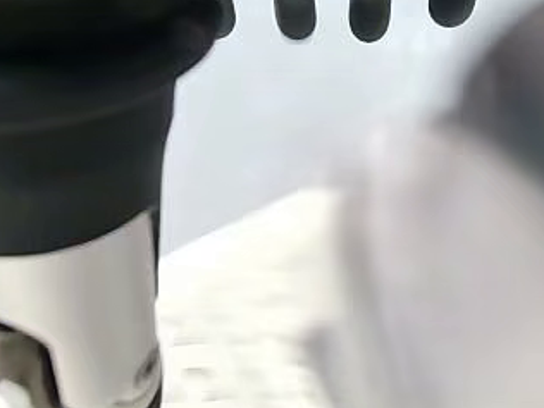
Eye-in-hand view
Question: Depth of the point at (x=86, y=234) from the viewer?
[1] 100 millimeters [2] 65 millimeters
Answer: [2] 65 millimeters

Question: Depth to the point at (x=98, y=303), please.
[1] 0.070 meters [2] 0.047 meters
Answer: [1] 0.070 meters

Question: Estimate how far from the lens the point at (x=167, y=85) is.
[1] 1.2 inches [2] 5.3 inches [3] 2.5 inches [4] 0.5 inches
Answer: [3] 2.5 inches

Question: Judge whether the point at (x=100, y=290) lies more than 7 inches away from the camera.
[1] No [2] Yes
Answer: [1] No

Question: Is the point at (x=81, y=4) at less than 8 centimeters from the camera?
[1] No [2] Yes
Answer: [2] Yes

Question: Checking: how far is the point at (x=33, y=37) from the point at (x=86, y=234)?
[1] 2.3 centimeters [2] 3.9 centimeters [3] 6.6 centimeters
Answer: [1] 2.3 centimeters

